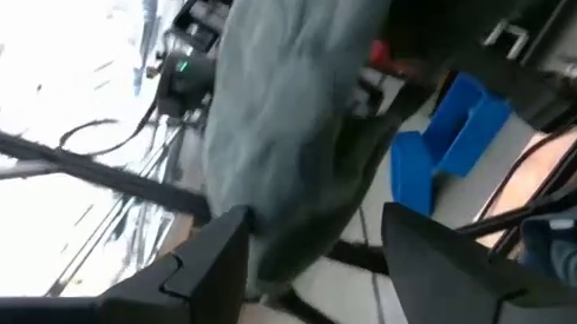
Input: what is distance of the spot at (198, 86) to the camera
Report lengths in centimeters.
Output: 36.0
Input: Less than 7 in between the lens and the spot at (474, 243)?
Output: Yes.
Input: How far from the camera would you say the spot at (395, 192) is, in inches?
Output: 104.5
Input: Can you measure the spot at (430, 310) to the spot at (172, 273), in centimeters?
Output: 5.3
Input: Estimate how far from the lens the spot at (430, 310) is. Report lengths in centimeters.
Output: 8.1
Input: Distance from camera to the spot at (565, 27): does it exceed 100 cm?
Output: Yes.
